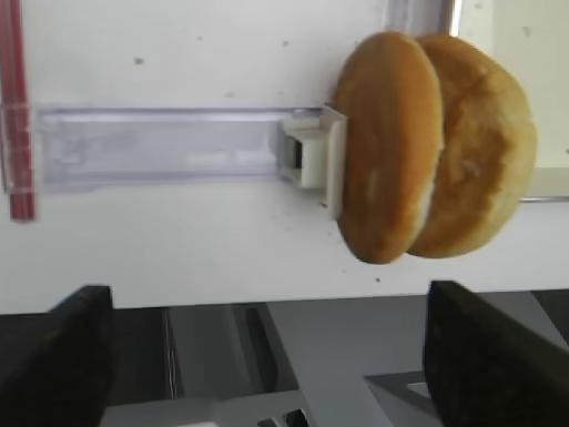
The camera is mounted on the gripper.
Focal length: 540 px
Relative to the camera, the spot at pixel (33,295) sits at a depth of 10 inches.
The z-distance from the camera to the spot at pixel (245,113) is 10 inches.
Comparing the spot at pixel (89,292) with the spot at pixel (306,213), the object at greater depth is the spot at pixel (306,213).
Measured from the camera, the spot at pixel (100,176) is 10 inches away.
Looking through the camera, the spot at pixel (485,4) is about 10 inches away.
